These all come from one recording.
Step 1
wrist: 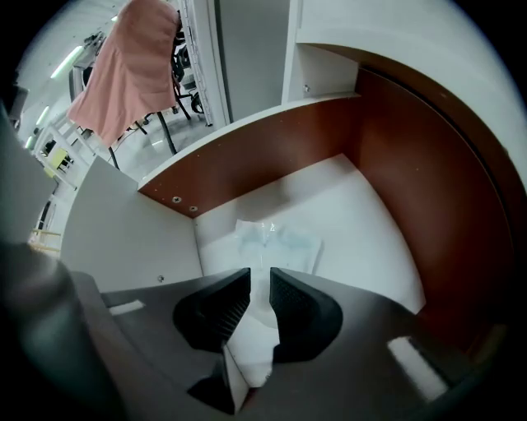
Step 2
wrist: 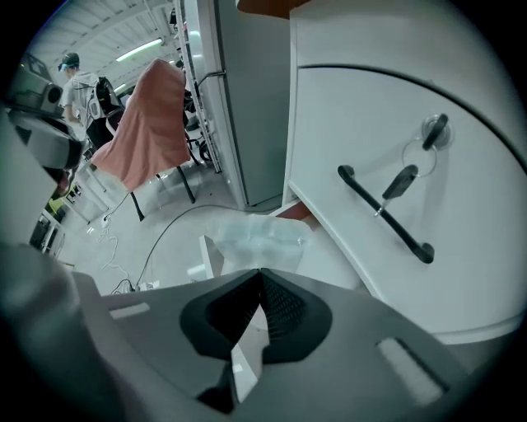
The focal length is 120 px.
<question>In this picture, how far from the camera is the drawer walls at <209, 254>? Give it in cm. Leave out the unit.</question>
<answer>21.1</answer>
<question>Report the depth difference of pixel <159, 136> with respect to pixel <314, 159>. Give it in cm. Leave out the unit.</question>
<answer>36.3</answer>
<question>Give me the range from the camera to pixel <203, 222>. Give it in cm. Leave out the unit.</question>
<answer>78.0</answer>
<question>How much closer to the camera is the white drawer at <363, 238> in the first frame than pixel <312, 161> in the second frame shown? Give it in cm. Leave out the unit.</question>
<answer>2.8</answer>
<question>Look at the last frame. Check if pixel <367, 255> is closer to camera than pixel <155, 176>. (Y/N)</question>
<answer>Y.</answer>
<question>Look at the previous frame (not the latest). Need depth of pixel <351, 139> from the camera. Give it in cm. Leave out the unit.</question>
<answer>15.2</answer>
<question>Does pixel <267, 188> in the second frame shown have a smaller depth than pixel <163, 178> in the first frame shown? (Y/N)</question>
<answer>N.</answer>
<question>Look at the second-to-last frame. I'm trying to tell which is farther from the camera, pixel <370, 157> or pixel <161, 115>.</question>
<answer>pixel <161, 115></answer>
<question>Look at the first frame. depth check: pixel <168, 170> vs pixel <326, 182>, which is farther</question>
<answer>pixel <326, 182></answer>
